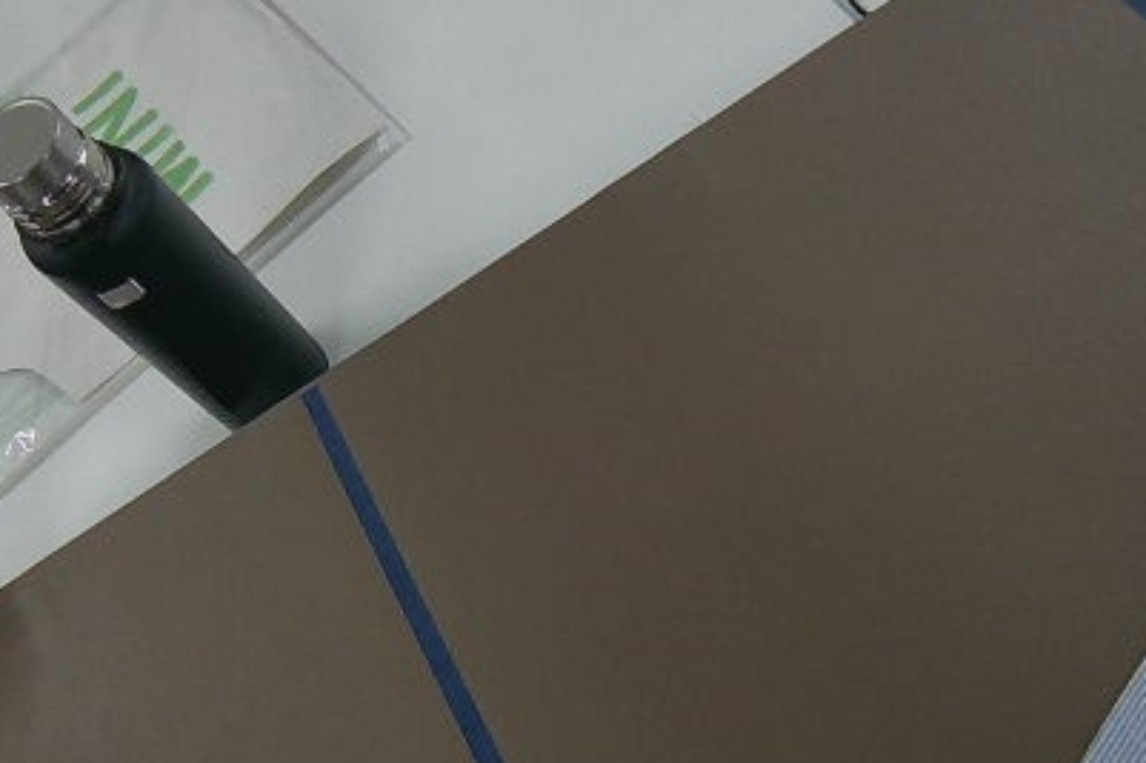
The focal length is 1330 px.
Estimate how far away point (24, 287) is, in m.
0.869
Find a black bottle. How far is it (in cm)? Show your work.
Location: (107, 230)
Edges: (91, 310), (190, 211)
Size in the image = √((190 − 91)² + (310 − 211)²) = 140 px
True size ≈ 6.6 cm
Depth = focal length × true size / size in the image = 1330 × 6.6 / 140 = 62.7 cm
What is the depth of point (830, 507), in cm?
52.3
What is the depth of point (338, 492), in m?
0.599
